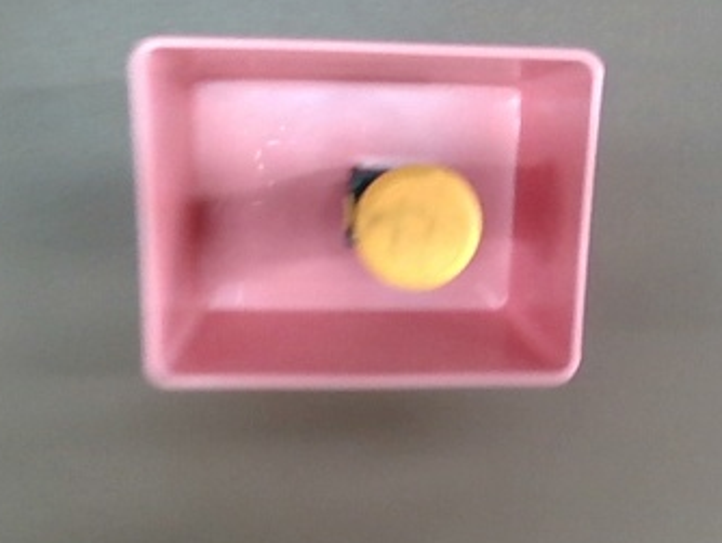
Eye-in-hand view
Where in the image can you see the bin? [340, 351]
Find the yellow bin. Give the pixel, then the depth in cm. I can't see the yellow bin here.
